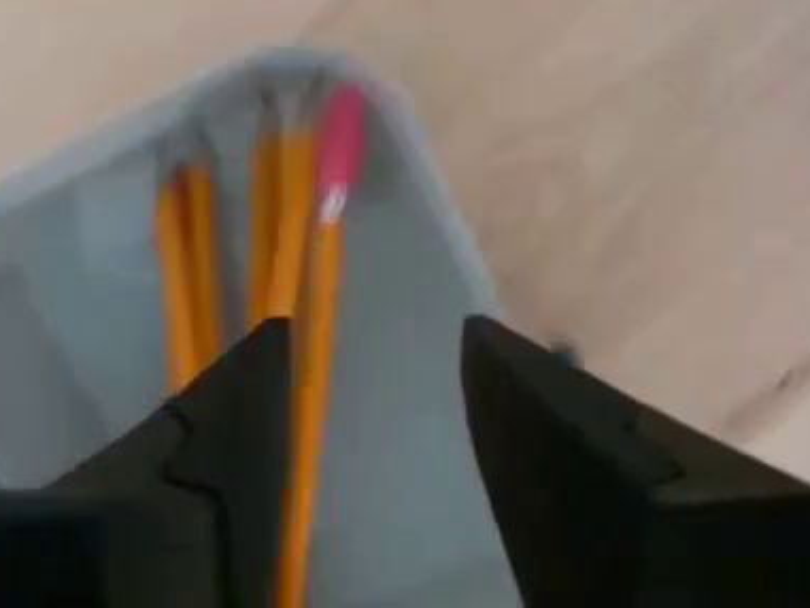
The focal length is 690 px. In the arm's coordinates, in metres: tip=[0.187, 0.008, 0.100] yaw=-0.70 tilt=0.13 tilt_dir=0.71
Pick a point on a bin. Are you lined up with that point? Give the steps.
Bin: at (15, 302)
Where the gripper would land: (345, 219)
Error right in the image ≈ -0.099 m
Error up in the image ≈ -0.022 m
Image right, in the arm's axes = (cos(yaw), sin(yaw)) = (cos(-0.70), sin(-0.70)) = (0.765, -0.644)
Image up, in the arm's axes = (-sin(yaw), cos(yaw)) = (0.644, 0.765)
Move = error right · image right + error up · image up = -0.099 · (0.765, -0.644) + (-0.022) · (0.644, 0.765) = (-0.090, 0.047) m
Goal = tip + move = (0.187, 0.008) + (-0.090, 0.047) = (0.097, 0.055) m
Distance to move = √((-0.090)² + 0.047²) = 0.102 m
Lined up (within 0.02 m)? 0.102 ≥ 0.02, so no
